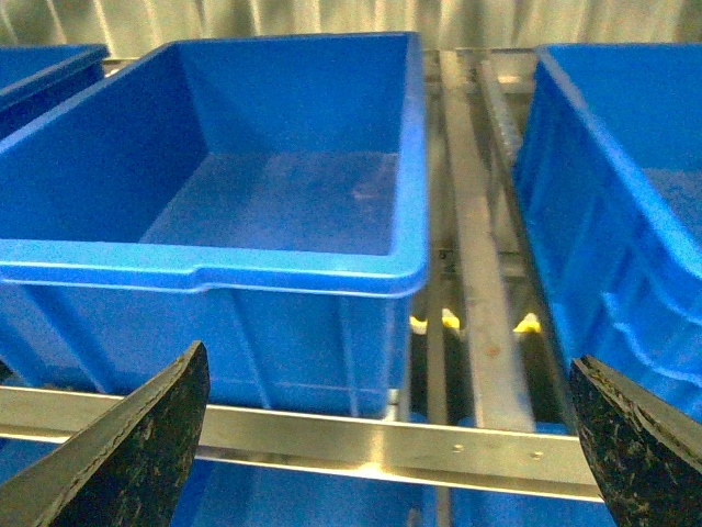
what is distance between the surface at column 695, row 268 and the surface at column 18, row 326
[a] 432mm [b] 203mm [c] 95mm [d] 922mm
a
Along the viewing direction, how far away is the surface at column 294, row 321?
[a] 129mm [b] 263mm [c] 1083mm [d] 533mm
b
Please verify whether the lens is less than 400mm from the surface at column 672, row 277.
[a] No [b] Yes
b
